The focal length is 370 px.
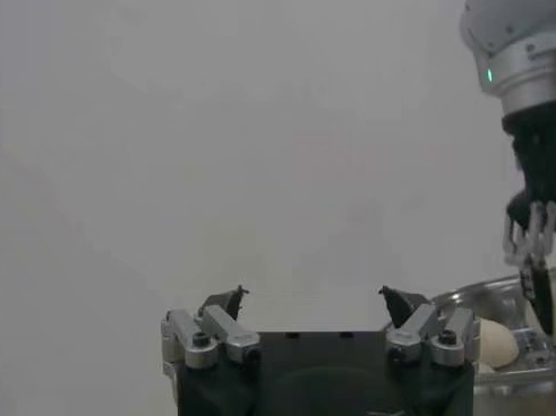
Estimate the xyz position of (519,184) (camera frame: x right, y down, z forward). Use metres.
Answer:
(0.440, -0.042, 0.657)

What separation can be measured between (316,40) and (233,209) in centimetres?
33.6

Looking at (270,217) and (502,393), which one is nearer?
(502,393)

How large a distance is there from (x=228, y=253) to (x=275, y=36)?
393mm

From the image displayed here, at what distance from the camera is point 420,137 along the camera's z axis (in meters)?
0.66

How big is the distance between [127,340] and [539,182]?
65.2cm

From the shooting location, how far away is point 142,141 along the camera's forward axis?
2.162 ft

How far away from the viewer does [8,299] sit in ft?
2.16

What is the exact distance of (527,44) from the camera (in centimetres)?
27.0

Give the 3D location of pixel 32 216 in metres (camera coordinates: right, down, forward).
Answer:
(-0.425, 0.015, 0.659)

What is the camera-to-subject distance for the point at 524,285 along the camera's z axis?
0.951 ft

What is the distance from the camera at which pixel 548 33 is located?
262 millimetres

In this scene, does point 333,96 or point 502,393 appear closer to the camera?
point 502,393

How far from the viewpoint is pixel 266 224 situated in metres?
0.66

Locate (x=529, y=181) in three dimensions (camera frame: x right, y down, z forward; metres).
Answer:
(0.208, -0.022, 0.297)

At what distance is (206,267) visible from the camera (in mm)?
658

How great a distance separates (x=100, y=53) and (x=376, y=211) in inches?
21.98

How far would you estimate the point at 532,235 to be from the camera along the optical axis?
28.2 cm

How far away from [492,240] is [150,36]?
708 millimetres

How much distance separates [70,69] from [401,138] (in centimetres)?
59.4
